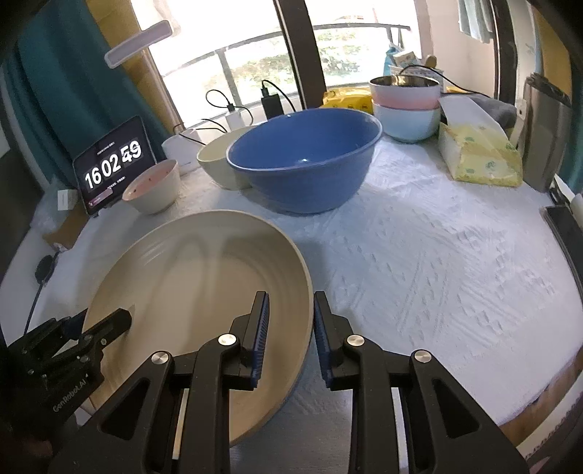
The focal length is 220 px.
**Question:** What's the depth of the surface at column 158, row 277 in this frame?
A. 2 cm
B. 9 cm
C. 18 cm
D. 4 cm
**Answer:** C

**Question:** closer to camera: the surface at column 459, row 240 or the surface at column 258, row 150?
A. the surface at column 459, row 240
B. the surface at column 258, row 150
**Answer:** A

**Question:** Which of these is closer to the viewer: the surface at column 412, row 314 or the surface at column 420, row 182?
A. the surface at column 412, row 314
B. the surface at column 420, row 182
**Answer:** A

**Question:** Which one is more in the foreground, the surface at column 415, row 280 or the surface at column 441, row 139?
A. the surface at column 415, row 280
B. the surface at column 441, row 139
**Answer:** A

